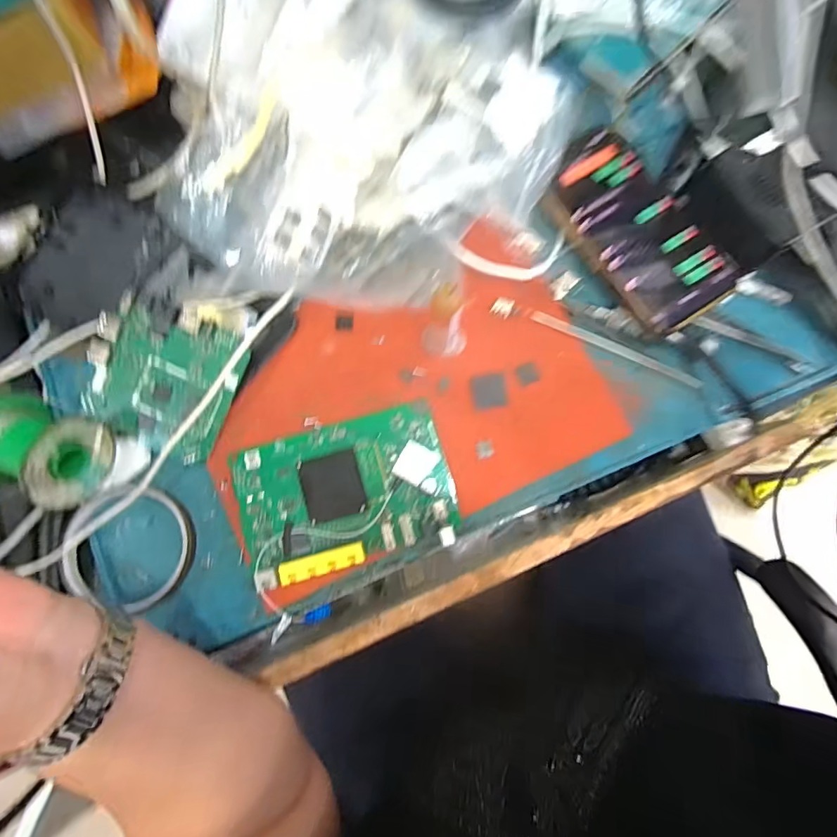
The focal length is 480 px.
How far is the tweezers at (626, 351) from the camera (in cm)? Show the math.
Opposite edges: (531, 313), (702, 385)
Real size parallel to the image plane ≈ 13.6 cm
Size in the image = √((702 − 531)² + (385 − 313)²) = 186 px
Distance = focal length × real size ÷ size in the image = 480 × 13.6 ÷ 186 = 35.1 cm
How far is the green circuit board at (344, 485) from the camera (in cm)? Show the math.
Opposite edges: (240, 530), (448, 464)
Real size parallel to the image plane ≈ 15.1 cm
Size in the image = √((448 − 240)² + (530 − 464)²) = 218 px
Distance = focal length × real size ÷ size in the image = 480 × 15.1 ÷ 218 = 33.2 cm
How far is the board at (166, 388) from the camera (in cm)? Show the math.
Opposite edges: (240, 312), (176, 460)
Real size parallel to the image plane ≈ 11.4 cm
Size in the image = √((240 − 176)² + (460 − 312)²) = 161 px
Distance = focal length × real size ÷ size in the image = 480 × 11.4 ÷ 161 = 34.0 cm
